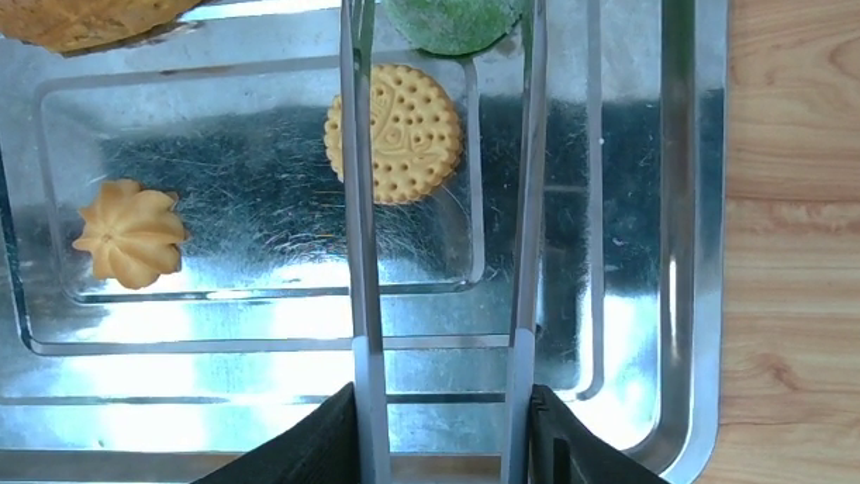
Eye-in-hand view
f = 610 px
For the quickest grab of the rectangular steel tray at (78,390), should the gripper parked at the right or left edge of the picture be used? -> left
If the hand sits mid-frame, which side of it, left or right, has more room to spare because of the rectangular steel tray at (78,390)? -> right
